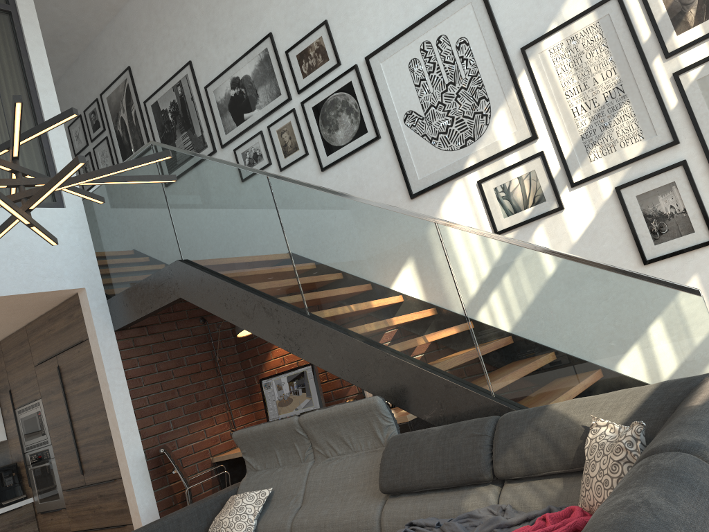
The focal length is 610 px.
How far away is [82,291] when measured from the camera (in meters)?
5.06

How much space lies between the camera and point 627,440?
2052mm

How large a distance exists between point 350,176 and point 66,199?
7.87 ft

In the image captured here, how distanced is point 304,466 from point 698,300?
2.31m

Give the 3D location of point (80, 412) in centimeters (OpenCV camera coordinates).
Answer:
(-232, 124, 521)

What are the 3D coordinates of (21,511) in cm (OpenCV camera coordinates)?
(-313, 231, 578)

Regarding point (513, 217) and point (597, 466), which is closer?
point (597, 466)

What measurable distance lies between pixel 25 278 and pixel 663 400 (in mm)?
4393

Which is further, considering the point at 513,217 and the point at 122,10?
the point at 122,10

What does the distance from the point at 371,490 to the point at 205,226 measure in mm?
2193

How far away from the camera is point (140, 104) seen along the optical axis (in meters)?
6.67

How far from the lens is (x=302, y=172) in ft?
17.4

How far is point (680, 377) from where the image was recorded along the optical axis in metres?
2.55

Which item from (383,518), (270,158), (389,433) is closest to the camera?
(383,518)

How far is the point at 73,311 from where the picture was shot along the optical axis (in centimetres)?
517

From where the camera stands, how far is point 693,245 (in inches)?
138

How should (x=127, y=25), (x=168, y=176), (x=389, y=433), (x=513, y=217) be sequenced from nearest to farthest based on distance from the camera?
(x=168, y=176) < (x=389, y=433) < (x=513, y=217) < (x=127, y=25)

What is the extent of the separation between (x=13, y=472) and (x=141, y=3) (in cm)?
493

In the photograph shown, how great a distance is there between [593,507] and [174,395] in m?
3.96

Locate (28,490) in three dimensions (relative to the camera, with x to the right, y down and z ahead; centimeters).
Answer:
(-315, 217, 593)

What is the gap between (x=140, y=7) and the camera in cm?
655

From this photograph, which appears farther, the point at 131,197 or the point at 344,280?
the point at 131,197

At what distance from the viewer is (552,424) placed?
101 inches
